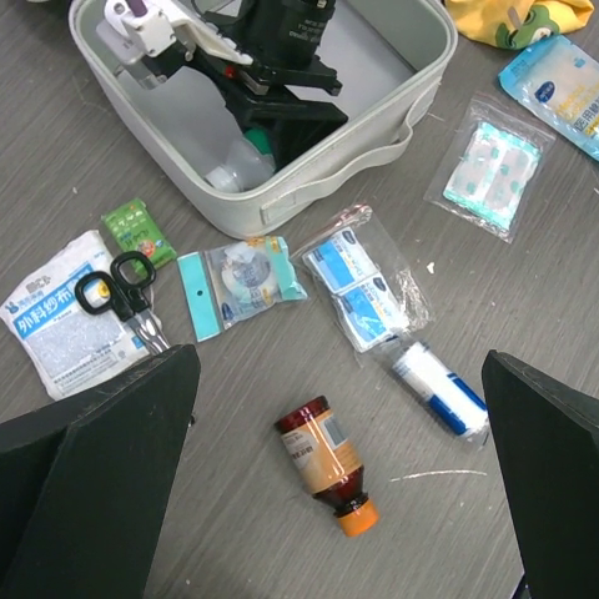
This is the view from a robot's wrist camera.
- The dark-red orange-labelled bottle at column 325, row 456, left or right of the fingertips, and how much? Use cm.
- 1.3 cm left
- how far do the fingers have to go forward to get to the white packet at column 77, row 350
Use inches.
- 5.1 in
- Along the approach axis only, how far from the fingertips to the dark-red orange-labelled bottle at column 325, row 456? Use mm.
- 55 mm
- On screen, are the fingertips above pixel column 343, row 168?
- no
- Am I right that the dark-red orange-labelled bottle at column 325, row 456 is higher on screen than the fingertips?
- no
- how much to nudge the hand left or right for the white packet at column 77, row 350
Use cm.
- 20.8 cm left
